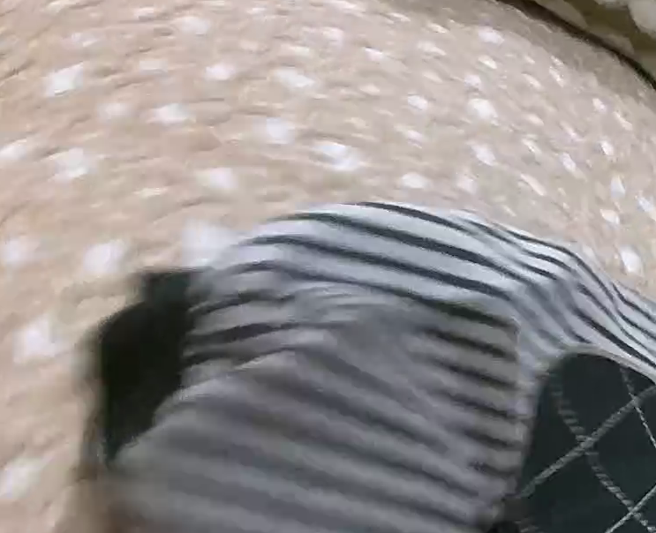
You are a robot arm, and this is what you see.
Is the beige dotted bedspread at <25, 178> less than 260 mm out from the lens?
(A) Yes (B) No
A

Can you tell how far the spot at <232, 228> is from the camera?
(A) 161 mm (B) 81 mm
A

For this image, is the camera closer to the spot at <112, 379> or not, when compared with the spot at <629, 22>?
(A) Yes (B) No
A

Which is the far one, the spot at <18, 230> or the spot at <203, 429>?
(A) the spot at <203, 429> (B) the spot at <18, 230>
B

